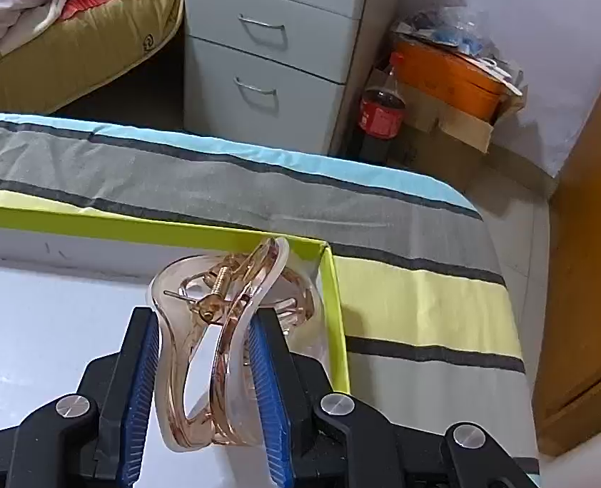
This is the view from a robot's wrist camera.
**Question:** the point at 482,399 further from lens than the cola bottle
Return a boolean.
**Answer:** False

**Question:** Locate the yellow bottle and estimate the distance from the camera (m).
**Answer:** This photo doesn't show any yellow bottle.

